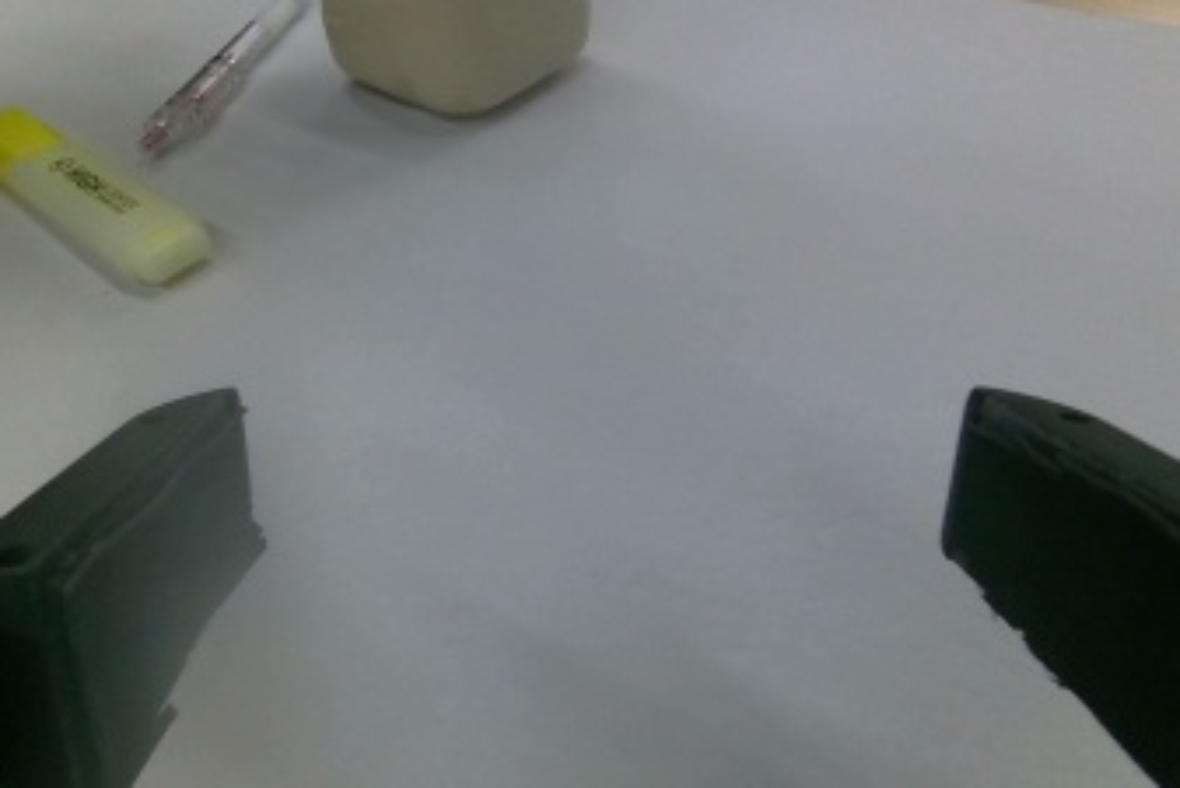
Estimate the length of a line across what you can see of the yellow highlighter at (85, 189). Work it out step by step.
Actual size ≈ 2.6 cm
Endpoints: (59, 231), (104, 160)
Size in pixels = √((104 − 59)² + (231 − 160)²) = 84 px
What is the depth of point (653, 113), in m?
0.27
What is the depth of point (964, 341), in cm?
18.6
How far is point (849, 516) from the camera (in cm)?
15.3
